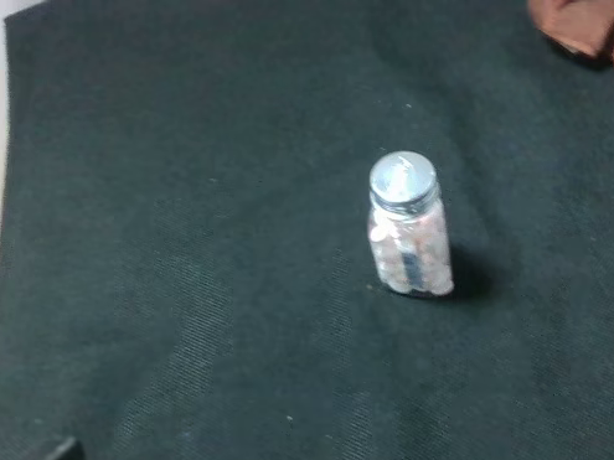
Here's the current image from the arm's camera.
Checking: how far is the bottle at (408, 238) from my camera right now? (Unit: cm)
37.1
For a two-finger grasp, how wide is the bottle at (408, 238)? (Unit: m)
0.040
